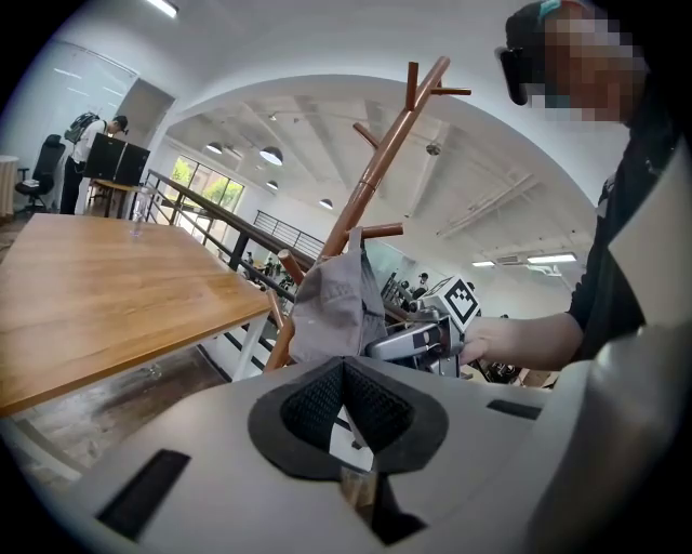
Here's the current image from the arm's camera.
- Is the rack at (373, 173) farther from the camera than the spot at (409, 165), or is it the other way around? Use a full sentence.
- Comparing how far the rack at (373, 173) and the spot at (409, 165) are from the camera, the farther is the spot at (409, 165).
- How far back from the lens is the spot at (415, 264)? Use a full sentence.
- In camera coordinates, the spot at (415, 264) has a depth of 16.7 feet.
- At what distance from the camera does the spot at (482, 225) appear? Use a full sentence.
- The distance from the camera to the spot at (482, 225) is 10.2 feet.
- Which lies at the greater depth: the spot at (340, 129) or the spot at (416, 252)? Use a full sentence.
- In terms of distance to the camera, between the spot at (340, 129) and the spot at (416, 252) the larger belongs to the spot at (416, 252).
